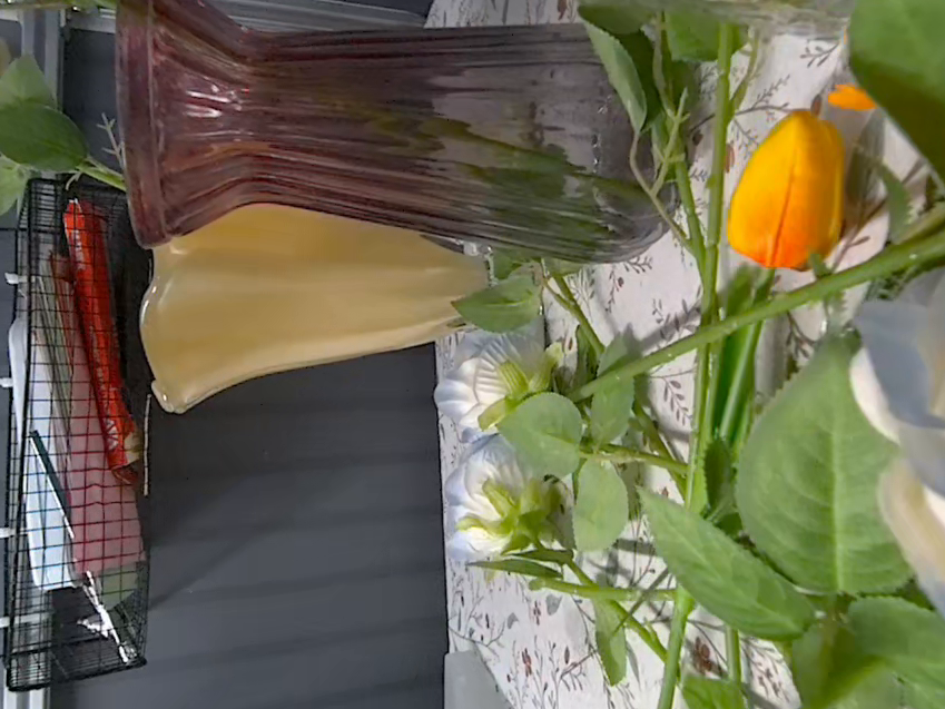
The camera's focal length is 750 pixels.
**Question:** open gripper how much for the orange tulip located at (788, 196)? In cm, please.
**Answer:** 3.3 centimeters

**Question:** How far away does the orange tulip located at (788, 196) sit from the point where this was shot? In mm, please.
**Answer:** 231 millimeters

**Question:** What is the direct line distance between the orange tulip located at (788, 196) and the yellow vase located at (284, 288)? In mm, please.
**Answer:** 310 millimeters

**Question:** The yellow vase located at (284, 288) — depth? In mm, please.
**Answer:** 432 millimeters

